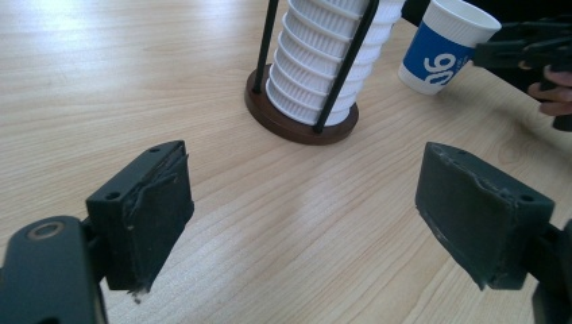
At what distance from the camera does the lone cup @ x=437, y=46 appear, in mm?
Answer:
316 mm.
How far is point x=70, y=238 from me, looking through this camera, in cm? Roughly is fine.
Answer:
6 cm.
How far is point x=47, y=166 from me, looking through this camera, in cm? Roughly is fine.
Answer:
17 cm.
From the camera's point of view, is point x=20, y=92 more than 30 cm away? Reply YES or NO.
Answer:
NO.
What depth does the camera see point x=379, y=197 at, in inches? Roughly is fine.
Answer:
9 in.
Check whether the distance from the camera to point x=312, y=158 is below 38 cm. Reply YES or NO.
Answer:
YES.
